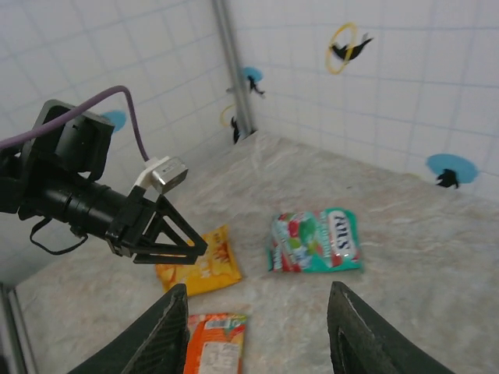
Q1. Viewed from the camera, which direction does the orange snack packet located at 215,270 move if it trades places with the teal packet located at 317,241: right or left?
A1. right

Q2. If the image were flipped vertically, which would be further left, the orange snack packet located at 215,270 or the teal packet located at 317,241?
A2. the orange snack packet

